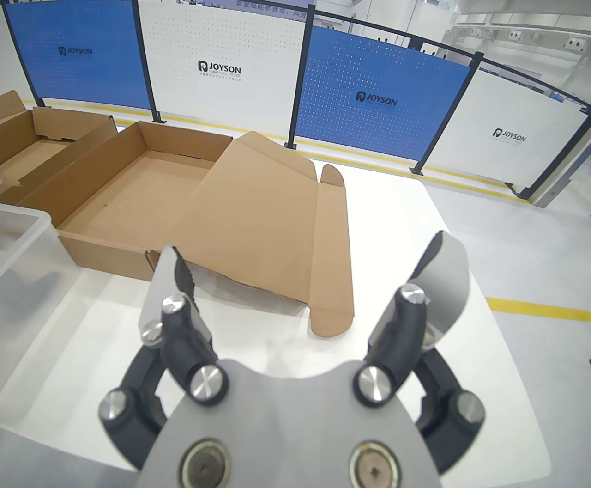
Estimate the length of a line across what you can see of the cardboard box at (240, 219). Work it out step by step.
Real size ≈ 48.5 cm
Opposite edges: (64, 168), (349, 252)
Size in pixels = sqrt((349 - 64)^2 + (252 - 168)^2) = 297 px
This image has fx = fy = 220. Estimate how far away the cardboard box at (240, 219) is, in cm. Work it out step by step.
Distance from the camera = focal length * real size / size in pixels = 220 * 48.5 / 297 = 35.9 cm
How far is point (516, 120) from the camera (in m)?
2.03
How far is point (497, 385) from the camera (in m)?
0.27
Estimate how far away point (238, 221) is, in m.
0.33
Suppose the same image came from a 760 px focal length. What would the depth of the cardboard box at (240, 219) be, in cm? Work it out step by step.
Distance from the camera = focal length * real size / size in pixels = 760 * 48.5 / 297 = 124.1 cm
